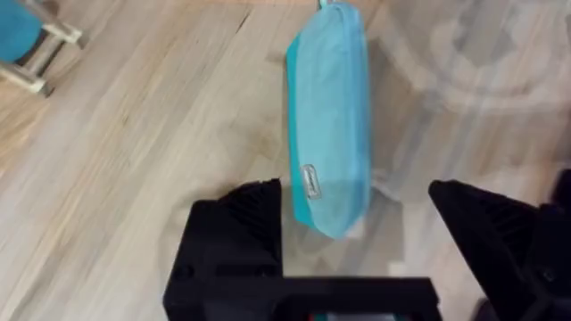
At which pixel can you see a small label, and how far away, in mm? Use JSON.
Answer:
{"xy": [311, 182], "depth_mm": 314}

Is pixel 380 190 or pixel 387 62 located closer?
pixel 380 190

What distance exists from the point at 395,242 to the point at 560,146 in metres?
0.23

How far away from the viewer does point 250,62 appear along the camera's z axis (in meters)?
0.38

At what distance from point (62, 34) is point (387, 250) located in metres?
0.42

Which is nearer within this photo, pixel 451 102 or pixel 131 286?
pixel 131 286

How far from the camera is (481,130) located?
0.38 meters

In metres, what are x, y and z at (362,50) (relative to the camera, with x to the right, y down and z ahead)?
(0.072, -0.102, 0.292)

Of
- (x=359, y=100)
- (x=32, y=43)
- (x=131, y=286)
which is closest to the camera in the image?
(x=359, y=100)

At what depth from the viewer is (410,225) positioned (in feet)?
1.17

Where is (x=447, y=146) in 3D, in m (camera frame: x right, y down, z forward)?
(0.189, -0.020, 0.372)

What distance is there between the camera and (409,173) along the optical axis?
366mm

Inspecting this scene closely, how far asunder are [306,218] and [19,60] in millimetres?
361

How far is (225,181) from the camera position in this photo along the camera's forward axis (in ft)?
1.17

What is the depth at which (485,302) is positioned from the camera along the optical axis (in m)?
0.34

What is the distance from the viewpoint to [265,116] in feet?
1.21

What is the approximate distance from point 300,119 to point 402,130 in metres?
0.13

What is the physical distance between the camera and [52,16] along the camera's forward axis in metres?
0.33
